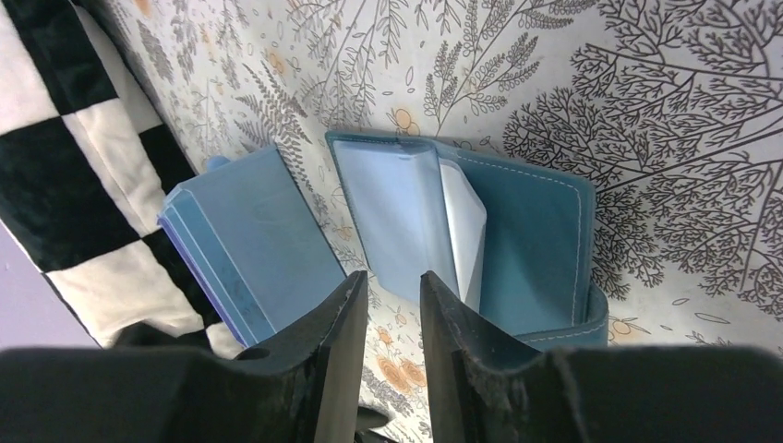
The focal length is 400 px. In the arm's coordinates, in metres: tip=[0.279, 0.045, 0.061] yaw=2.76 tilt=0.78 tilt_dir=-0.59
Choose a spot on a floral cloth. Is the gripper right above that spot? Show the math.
Floral cloth: pixel (620, 91)
Going straight down, the gripper lands at: (475, 211)
Offset right in the image ≈ 0.038 m
Offset up in the image ≈ 0.064 m
Image right, in the arm's axes = (cos(yaw), sin(yaw)) = (cos(2.76), sin(2.76)) = (-0.928, 0.372)
Image up, in the arm's axes = (-sin(yaw), cos(yaw)) = (-0.372, -0.928)
Move = offset right * image right + offset up * image up = 0.038 * (-0.928, 0.372) + 0.064 * (-0.372, -0.928) = (-0.059, -0.045) m
Goal = tip + move = (0.279, 0.045) + (-0.059, -0.045) = (0.220, 0.000) m
Distance to move = sqrt((-0.059)^2 + (-0.045)^2) = 0.074 m
Lined up (within 0.02 m)? 0.074 >= 0.02, so no
